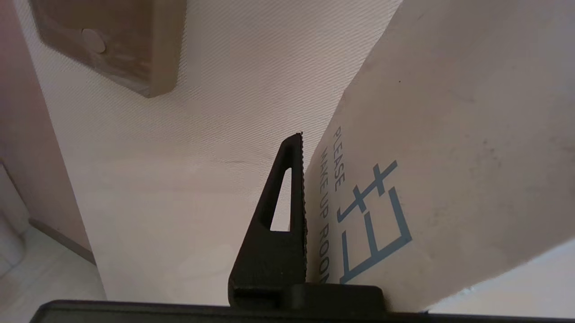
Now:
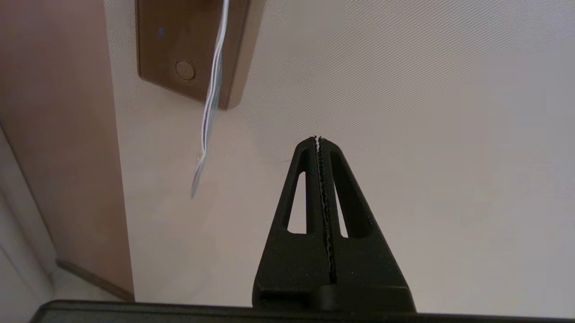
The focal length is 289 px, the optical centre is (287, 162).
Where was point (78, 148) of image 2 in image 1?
[35, 114]
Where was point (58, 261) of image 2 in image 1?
[30, 220]
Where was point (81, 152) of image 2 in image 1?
[38, 118]
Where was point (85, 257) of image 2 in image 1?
[59, 221]
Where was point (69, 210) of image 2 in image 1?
[37, 174]
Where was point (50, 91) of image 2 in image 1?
out of view
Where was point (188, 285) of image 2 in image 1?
[145, 273]
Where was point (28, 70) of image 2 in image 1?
out of view
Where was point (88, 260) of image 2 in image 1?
[63, 225]
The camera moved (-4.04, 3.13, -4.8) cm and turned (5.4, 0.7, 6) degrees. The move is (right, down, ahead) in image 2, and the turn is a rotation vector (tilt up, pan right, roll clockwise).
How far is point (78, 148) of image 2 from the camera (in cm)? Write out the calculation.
Match in image 1: (35, 114)
Lens distortion: small
Corrected for the turn = (35, 114) rotated by (-5.4, -0.7, -6) degrees = (28, 168)
Parallax in x = 28 − 78 = -50 px
Pixels from centre = 28 − 287 = -259 px
Depth = (focal length × move right − pixels from centre × move ahead) / parallax = (289 × (-4.04) − (-259) × (-4.8)) / (-50) = (-1167.56 − 1243.2) / (-50) = -2410.76 / (-50) = 48.2 cm
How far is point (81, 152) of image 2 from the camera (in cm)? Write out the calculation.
Match in image 1: (38, 118)
Lens distortion: small
Corrected for the turn = (38, 118) rotated by (-5.4, -0.7, -6) degrees = (31, 172)
Parallax in x = 31 − 81 = -50 px
Pixels from centre = 31 − 287 = -256 px
Depth = (focal length × move right − pixels from centre × move ahead) / parallax = (289 × (-4.04) − (-256) × (-4.8)) / (-50) = (-1167.56 − 1228.8) / (-50) = -2396.36 / (-50) = 47.9 cm
